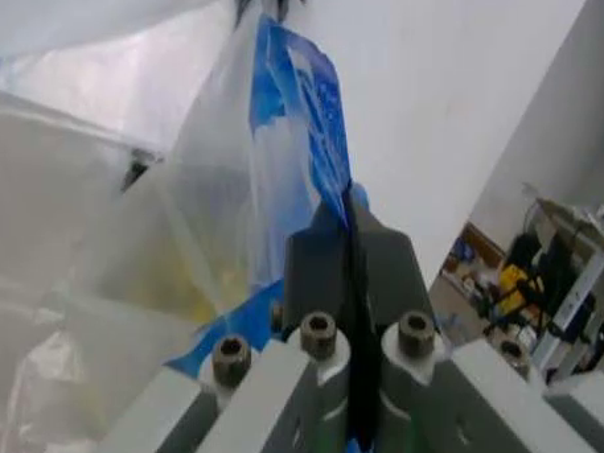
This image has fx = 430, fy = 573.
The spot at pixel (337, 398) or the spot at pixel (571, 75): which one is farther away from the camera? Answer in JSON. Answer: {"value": "spot at pixel (571, 75)"}
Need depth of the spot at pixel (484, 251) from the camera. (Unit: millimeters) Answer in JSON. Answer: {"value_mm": 4689}
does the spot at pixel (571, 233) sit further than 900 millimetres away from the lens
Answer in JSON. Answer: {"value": true}
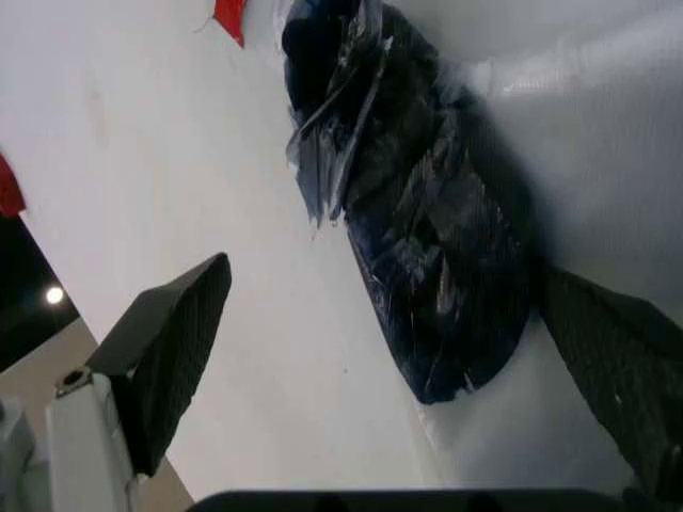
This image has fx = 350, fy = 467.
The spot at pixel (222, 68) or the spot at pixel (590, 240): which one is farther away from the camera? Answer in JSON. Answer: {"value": "spot at pixel (222, 68)"}
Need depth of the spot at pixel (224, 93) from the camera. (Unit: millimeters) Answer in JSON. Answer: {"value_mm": 212}
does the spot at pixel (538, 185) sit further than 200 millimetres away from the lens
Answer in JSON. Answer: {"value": false}
